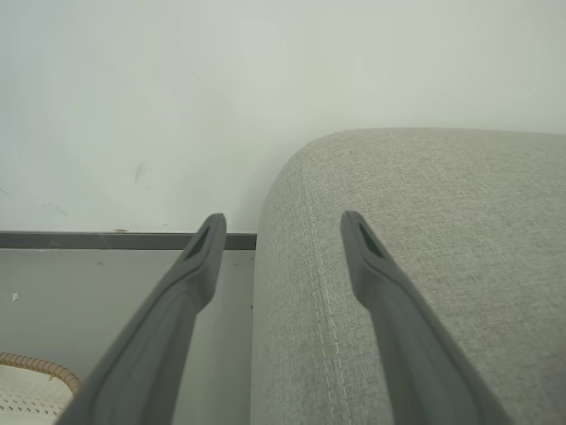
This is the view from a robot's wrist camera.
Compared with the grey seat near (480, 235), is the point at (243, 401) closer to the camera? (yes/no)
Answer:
no
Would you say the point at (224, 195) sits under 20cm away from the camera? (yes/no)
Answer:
no
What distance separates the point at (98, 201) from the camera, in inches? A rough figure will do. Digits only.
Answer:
19
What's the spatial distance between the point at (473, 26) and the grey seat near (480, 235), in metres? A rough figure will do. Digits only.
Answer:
0.29
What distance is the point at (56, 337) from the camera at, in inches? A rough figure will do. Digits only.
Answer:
17
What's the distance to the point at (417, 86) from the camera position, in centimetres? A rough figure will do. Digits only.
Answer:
38
